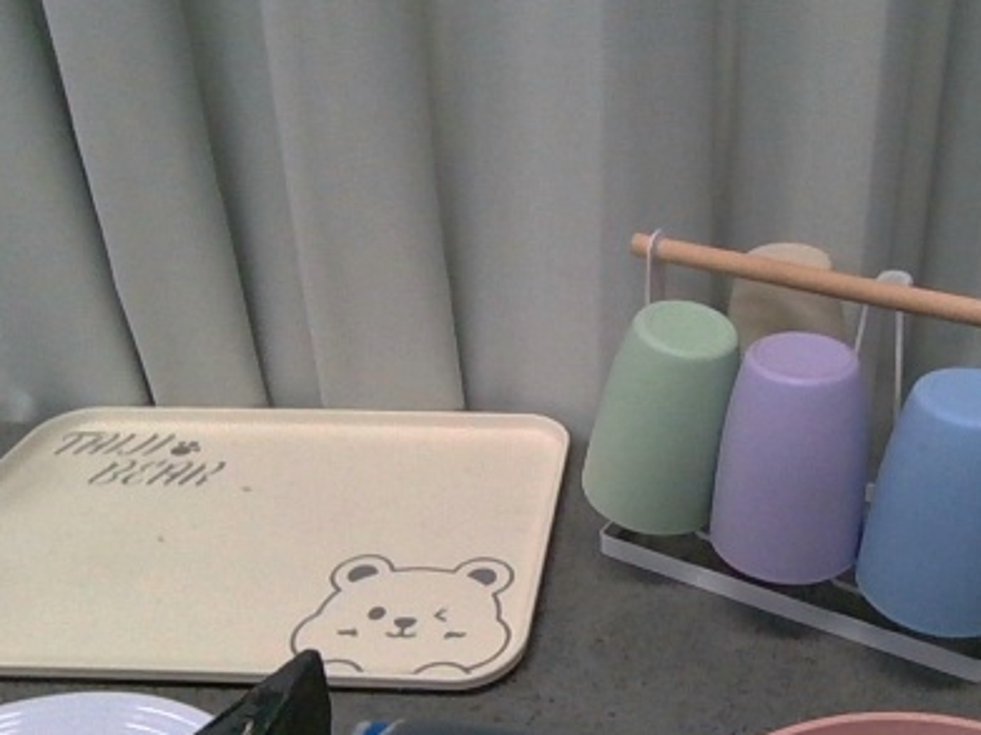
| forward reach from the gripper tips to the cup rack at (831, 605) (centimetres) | 34.4 |
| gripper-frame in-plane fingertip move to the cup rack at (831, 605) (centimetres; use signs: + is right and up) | [+9.5, -26.6] |
